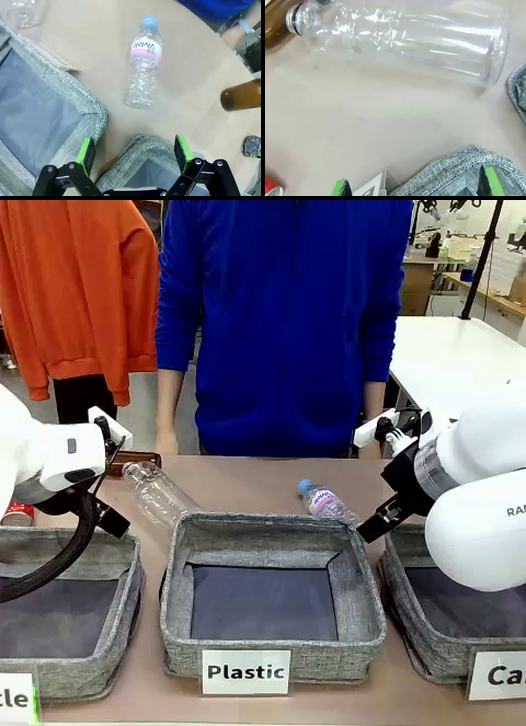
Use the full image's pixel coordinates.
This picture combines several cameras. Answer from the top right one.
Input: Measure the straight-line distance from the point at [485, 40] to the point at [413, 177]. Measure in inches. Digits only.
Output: 6.0
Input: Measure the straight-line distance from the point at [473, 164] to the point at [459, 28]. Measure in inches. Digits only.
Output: 5.1
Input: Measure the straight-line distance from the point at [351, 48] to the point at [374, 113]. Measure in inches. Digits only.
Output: 3.0
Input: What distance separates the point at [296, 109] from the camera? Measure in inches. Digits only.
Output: 10.8
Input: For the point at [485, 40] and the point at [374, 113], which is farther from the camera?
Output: point at [374, 113]
